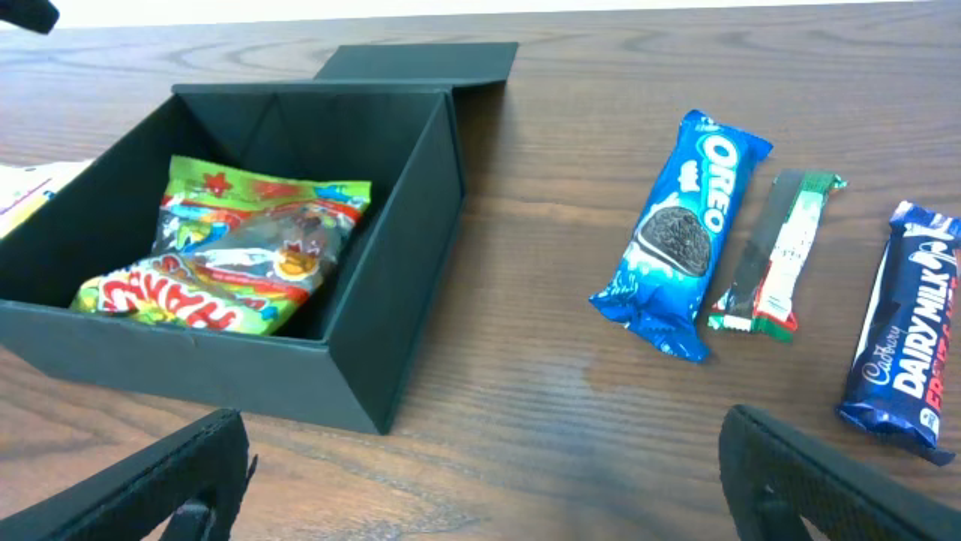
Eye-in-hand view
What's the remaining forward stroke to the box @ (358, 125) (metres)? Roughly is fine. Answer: Approx. 0.25 m
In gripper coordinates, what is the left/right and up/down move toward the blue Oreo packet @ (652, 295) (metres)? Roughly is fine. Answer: Right 0.08 m, down 0.03 m
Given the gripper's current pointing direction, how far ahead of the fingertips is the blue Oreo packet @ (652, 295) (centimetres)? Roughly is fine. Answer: Approx. 13 cm
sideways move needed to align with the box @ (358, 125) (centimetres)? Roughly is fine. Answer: Left 8 cm
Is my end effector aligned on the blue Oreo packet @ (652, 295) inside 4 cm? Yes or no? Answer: No
